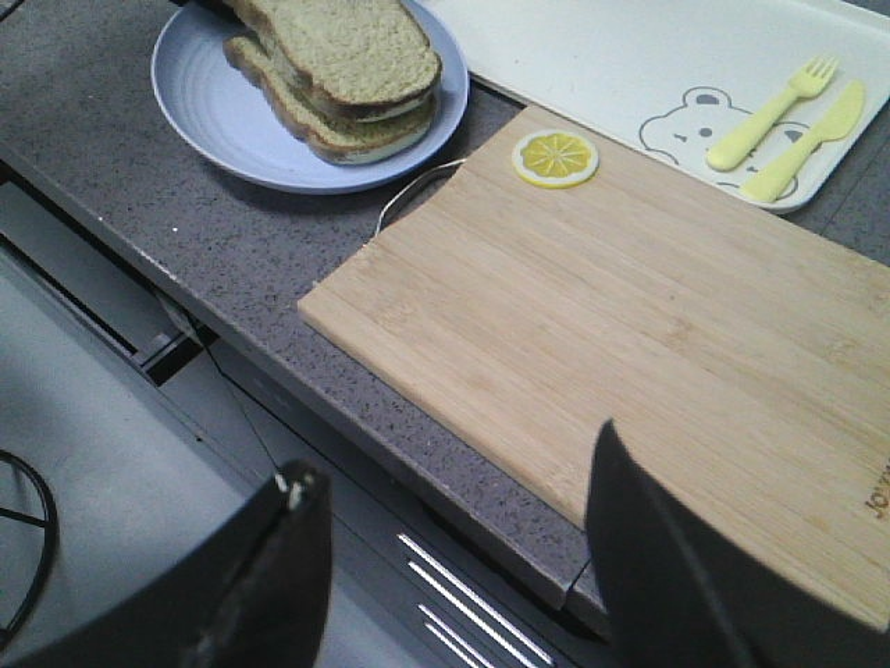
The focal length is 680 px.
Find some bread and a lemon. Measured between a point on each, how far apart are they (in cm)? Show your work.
Bread: at (338, 139), depth ≈ 47.7 cm
Lemon: at (554, 159), depth ≈ 46.7 cm
Offset in the image plane ≈ 14.9 cm
Depth offset = 47.7 - 46.7 = 1.0 cm
Distance = √(offset in the image plane² + depth offset²) = √(14.9² + 1.0²) = 14.9 cm
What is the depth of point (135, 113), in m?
0.55
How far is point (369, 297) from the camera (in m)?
0.41
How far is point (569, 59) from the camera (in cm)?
56.1
